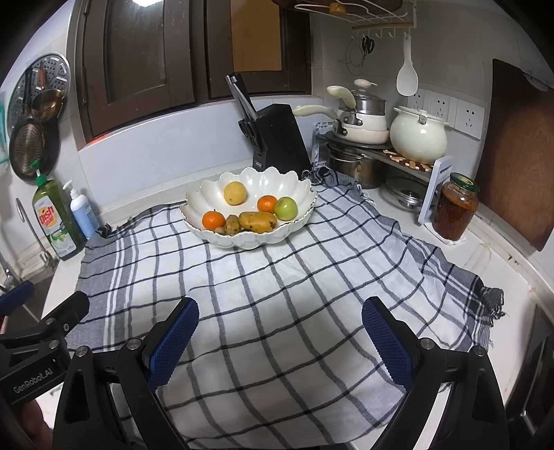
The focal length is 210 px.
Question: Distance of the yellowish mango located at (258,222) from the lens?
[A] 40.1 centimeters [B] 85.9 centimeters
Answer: A

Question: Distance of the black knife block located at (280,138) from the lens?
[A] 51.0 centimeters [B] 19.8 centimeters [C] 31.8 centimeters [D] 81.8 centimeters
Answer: A

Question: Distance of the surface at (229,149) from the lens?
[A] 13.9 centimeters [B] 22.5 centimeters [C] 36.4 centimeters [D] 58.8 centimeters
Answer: D

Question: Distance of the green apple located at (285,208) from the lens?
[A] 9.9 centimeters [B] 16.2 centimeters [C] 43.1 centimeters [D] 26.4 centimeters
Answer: C

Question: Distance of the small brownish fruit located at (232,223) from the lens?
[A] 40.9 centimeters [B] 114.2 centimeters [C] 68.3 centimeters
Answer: A

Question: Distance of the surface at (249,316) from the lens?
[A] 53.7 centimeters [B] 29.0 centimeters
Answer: B

